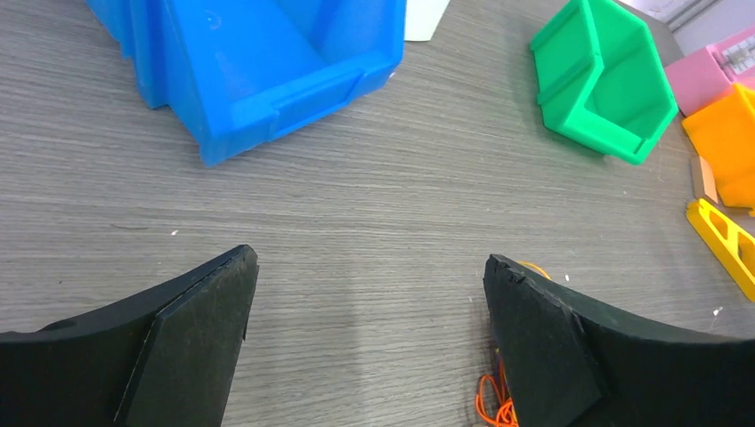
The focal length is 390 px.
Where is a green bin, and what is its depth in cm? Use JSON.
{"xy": [606, 102], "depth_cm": 47.6}
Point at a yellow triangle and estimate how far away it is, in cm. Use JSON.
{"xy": [727, 239], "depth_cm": 47.4}
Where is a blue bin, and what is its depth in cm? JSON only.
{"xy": [255, 66], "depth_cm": 28.4}
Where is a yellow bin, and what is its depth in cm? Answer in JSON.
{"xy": [719, 126], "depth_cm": 54.5}
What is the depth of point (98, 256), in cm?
19.7
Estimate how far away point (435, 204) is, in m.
0.310
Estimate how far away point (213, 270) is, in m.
0.115
